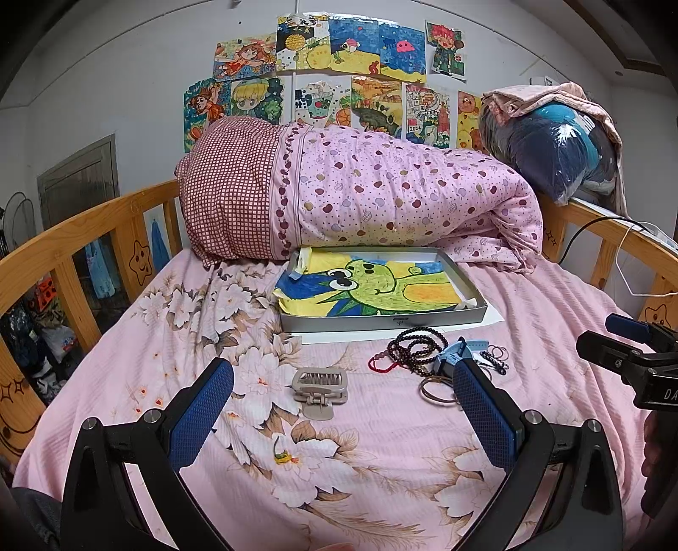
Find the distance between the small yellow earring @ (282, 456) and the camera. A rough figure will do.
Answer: Its depth is about 20 cm.
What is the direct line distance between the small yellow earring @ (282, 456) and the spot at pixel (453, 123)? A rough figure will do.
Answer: Straight line: 153 cm.
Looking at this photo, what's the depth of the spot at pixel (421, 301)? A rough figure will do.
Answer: Somewhere near 47 cm.
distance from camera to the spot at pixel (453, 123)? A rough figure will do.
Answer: 111 cm or so.
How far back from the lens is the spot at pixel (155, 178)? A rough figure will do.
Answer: Estimated at 100 cm.
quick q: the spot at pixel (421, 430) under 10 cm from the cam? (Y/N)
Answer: N
